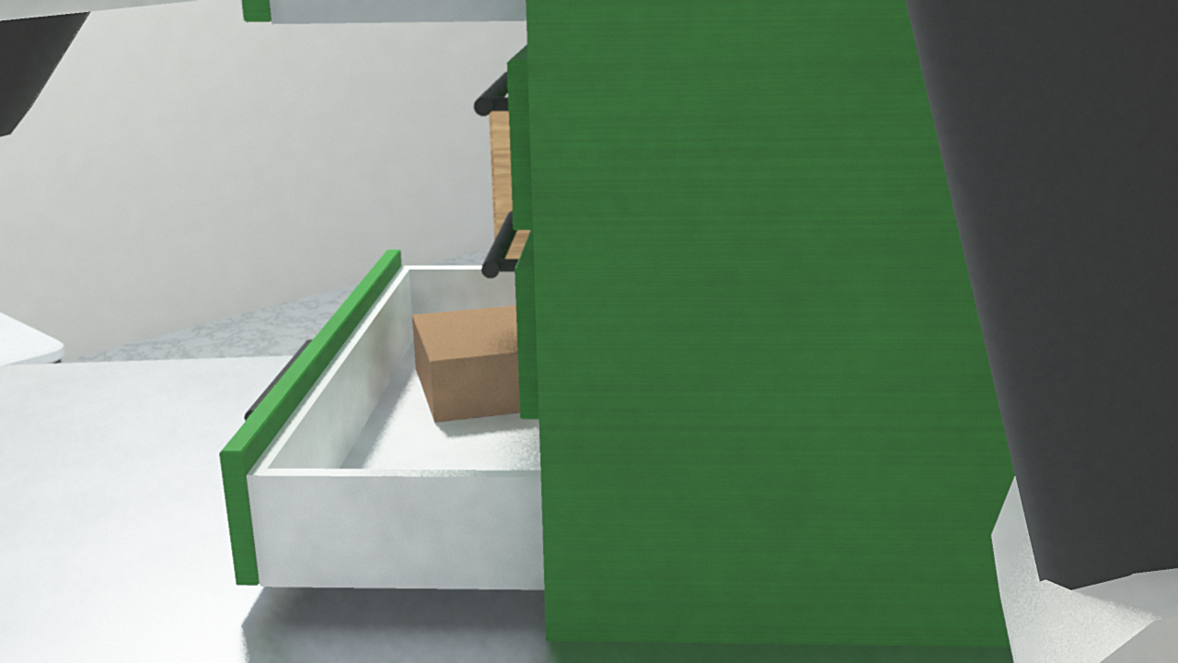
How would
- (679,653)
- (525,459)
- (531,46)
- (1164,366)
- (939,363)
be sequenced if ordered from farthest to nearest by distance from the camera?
1. (525,459)
2. (679,653)
3. (939,363)
4. (531,46)
5. (1164,366)

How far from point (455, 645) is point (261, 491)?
0.126m

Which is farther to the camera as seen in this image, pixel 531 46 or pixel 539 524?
pixel 539 524

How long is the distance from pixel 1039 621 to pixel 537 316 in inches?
12.00

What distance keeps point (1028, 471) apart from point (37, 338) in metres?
2.363

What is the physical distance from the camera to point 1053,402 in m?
0.238

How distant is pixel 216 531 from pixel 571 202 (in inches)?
13.25

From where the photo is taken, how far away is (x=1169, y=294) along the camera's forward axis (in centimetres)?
21.6

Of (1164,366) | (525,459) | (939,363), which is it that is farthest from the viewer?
(525,459)

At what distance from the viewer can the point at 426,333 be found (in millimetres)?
848

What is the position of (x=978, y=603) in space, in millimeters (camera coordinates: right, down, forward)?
(190, 133, 568)

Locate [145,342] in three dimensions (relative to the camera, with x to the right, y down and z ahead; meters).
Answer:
(-1.407, 0.034, 3.689)

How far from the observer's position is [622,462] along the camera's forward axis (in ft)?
1.812

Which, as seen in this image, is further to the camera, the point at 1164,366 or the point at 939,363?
the point at 939,363

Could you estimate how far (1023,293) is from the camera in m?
0.233

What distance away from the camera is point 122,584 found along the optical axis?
0.644 m

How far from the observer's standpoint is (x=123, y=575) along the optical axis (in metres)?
0.653

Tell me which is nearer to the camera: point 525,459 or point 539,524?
point 539,524

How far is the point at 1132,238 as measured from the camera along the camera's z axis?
21.5 cm

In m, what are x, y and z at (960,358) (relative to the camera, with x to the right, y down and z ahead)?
(0.169, 0.012, 0.528)

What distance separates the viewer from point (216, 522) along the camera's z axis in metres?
0.711

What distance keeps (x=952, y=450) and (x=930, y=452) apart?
10 mm

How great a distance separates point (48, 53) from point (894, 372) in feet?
1.251
